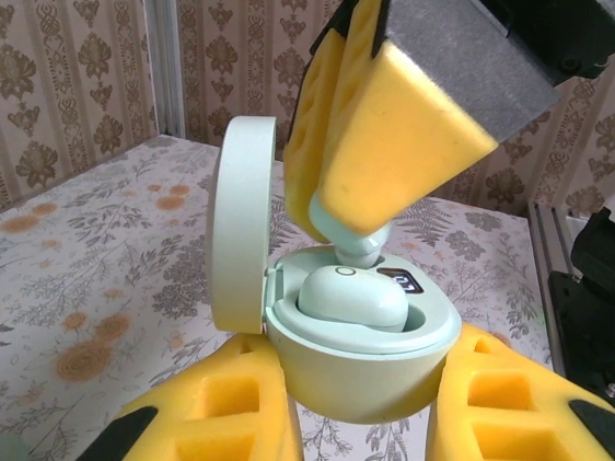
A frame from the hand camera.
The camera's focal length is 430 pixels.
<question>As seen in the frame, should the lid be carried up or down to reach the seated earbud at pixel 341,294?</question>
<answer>down</answer>
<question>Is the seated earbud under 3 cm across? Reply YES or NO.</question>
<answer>YES</answer>
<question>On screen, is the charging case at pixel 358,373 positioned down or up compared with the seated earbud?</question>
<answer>down</answer>
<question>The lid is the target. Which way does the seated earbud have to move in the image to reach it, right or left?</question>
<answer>left</answer>
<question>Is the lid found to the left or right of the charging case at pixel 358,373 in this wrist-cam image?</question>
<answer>left</answer>
